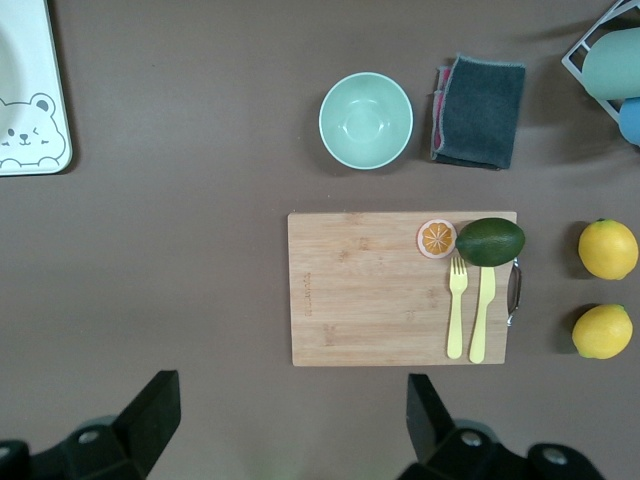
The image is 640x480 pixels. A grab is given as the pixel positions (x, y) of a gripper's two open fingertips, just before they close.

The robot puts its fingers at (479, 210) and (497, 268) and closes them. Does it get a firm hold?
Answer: Yes

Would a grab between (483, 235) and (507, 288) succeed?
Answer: No

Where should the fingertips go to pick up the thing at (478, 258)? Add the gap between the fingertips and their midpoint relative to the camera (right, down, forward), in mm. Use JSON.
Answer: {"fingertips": [[475, 212], [499, 267]], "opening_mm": 85, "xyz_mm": [225, -2, 526]}

